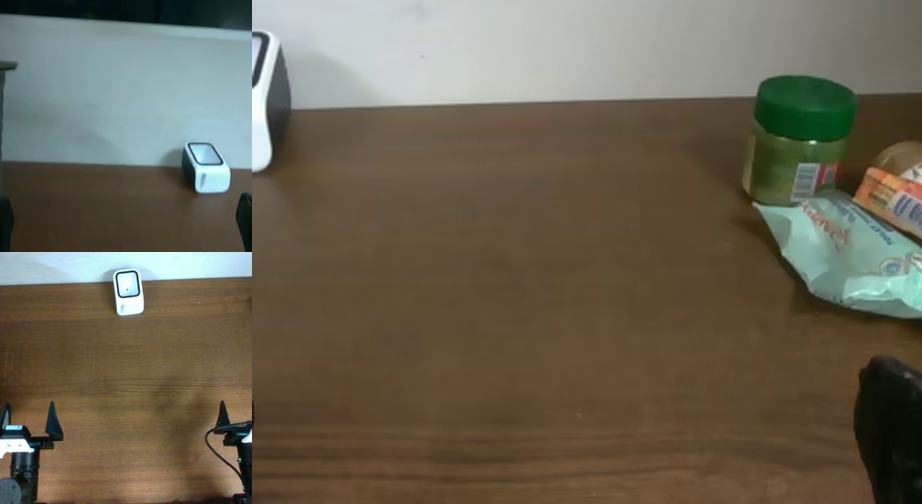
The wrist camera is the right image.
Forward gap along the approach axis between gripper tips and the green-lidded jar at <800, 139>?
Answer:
~30.8 centimeters
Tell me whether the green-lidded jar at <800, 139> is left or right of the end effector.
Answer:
right
